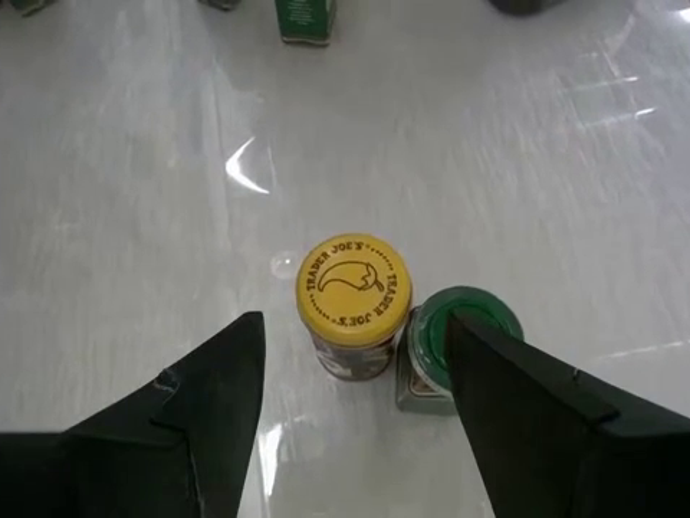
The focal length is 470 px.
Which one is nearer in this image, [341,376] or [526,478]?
[526,478]

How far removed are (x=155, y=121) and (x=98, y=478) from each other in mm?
381

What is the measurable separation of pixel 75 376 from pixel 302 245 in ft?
0.556

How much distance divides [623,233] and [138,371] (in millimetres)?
330

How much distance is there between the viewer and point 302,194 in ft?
1.109

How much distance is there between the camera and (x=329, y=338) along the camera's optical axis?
0.195 metres

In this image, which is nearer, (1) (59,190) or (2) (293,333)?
(2) (293,333)

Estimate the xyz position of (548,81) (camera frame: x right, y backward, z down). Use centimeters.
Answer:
(15.9, -37.3, -13.9)

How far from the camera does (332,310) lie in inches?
7.65

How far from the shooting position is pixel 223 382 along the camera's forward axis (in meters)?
0.070

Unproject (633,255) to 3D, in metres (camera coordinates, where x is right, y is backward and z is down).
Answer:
(0.188, -0.314, -0.002)

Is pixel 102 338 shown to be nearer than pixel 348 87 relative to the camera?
Yes

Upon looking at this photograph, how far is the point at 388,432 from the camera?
0.900 ft

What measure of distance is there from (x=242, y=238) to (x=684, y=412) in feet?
0.950

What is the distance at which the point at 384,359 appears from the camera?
9.69 inches

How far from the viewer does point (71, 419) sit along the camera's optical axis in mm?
280

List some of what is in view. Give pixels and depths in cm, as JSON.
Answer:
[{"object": "green-lidded jar", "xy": [431, 335], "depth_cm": 18.8}]

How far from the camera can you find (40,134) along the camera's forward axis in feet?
1.206
